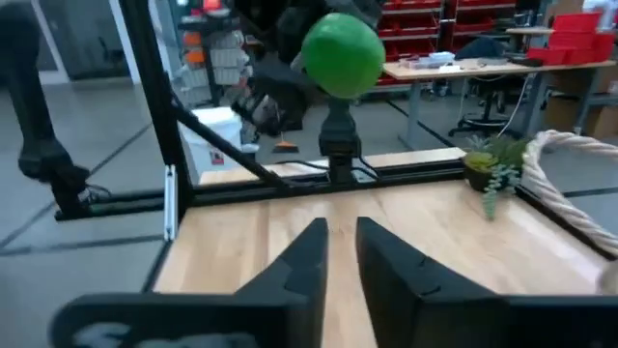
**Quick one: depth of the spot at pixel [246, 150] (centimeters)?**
Somewhere near 257.2 centimeters.

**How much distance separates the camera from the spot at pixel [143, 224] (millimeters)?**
1992 millimeters, roughly.

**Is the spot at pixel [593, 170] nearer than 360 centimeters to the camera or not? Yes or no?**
yes

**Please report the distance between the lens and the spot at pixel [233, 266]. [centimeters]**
Close to 51.8 centimeters.

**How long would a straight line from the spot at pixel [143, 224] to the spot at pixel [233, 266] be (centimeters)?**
175.7 centimeters or so.

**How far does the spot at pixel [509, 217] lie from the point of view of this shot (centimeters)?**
The camera is 59.3 centimeters from the spot at pixel [509, 217].

